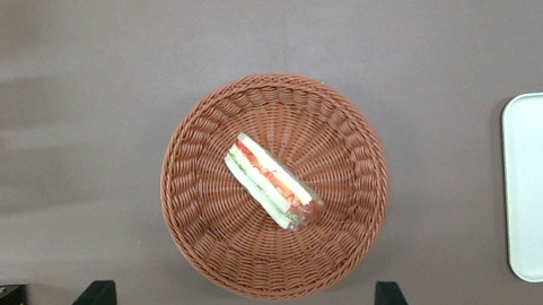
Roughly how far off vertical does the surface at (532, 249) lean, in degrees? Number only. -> 89
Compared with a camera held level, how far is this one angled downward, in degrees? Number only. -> 85
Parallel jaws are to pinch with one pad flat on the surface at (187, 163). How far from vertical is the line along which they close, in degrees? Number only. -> 55
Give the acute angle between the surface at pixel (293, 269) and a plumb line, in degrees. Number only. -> 41
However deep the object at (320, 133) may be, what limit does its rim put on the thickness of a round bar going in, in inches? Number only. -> 11
